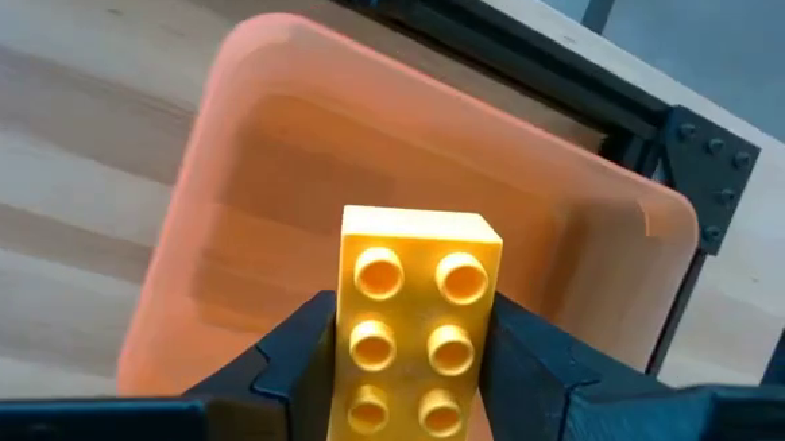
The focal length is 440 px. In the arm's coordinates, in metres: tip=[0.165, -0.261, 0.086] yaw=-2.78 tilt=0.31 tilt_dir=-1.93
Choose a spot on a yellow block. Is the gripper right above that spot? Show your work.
Yellow block: pixel (417, 325)
Spot straight below the gripper: (404, 304)
Gap right in the image ~ -0.004 m
Gap up in the image ~ 0.001 m
Image right, in the arm's axes = (cos(yaw), sin(yaw)) = (cos(-2.78), sin(-2.78)) = (-0.935, -0.354)
Image up, in the arm's axes = (-sin(yaw), cos(yaw)) = (0.354, -0.935)
Move = gap right * image right + gap up * image up = -0.004 * (-0.935, -0.354) + 0.001 * (0.354, -0.935) = (0.004, 0.000) m
Goal = tip + move = (0.165, -0.261) + (0.004, 0.000) = (0.169, -0.261) m
Distance to move = sqrt(0.004**2 + 0.000**2) = 0.004 m
Lined up (within 0.02 m)? 0.004 < 0.02, so yes
